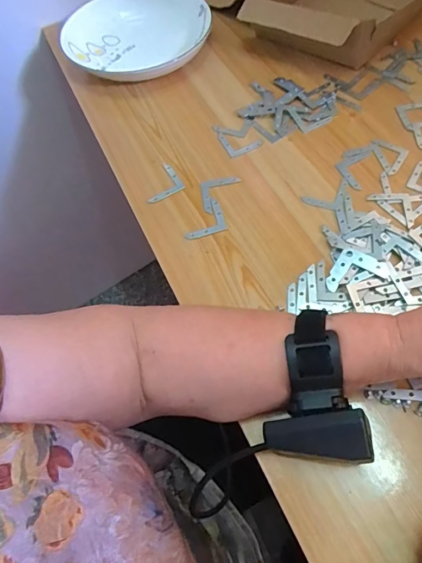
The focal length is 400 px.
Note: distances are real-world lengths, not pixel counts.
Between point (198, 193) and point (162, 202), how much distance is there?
0.131 feet

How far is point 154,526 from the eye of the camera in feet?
0.705

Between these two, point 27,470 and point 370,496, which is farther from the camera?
point 370,496

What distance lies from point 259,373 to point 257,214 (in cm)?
18.6

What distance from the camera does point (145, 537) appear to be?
0.209 m

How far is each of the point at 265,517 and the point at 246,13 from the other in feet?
2.724

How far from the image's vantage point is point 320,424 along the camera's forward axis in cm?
26.1

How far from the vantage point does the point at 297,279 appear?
0.355 m

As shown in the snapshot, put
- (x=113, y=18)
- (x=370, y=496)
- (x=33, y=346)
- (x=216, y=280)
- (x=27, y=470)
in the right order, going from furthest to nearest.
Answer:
(x=113, y=18), (x=216, y=280), (x=370, y=496), (x=33, y=346), (x=27, y=470)

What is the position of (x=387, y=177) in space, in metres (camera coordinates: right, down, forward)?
(0.191, -0.114, 0.395)

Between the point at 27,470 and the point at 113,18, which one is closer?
the point at 27,470

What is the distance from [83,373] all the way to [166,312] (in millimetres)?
73

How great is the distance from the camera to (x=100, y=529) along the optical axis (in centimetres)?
19.5

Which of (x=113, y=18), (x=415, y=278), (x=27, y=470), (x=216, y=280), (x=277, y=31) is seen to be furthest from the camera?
(x=113, y=18)

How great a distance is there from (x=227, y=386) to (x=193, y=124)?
32.4 centimetres

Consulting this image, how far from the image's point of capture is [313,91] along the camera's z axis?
47.7 cm

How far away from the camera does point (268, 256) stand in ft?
1.231

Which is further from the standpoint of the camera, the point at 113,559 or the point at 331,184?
the point at 331,184

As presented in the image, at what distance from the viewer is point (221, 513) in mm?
460

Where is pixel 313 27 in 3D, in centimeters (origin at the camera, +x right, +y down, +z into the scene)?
(12.8, -31.7, 45.3)

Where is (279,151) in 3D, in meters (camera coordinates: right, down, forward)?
(0.080, -0.150, 0.434)

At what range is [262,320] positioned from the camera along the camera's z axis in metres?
0.283

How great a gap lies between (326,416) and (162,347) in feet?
0.398
